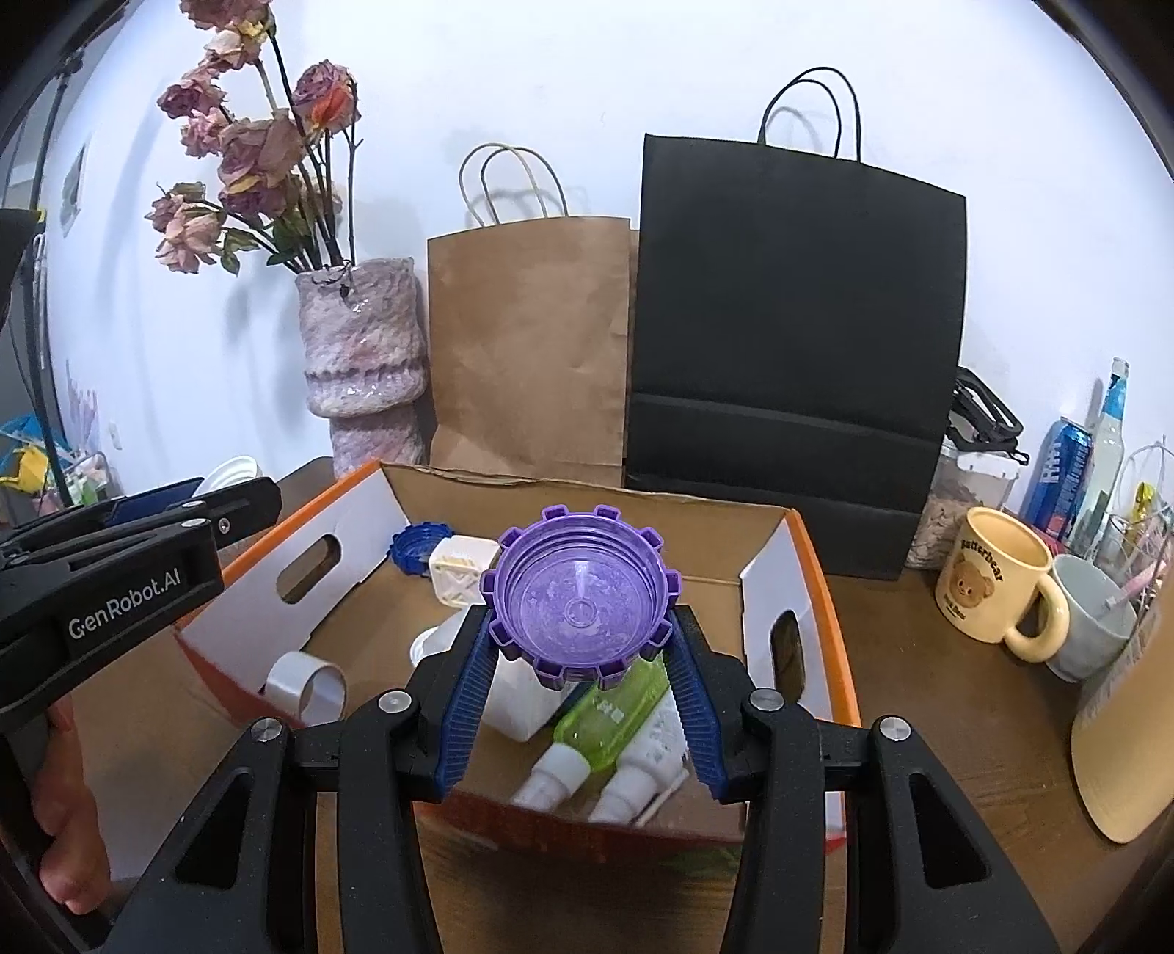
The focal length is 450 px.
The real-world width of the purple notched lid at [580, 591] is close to 5.1 centimetres.
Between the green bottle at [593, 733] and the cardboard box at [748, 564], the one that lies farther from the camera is the cardboard box.
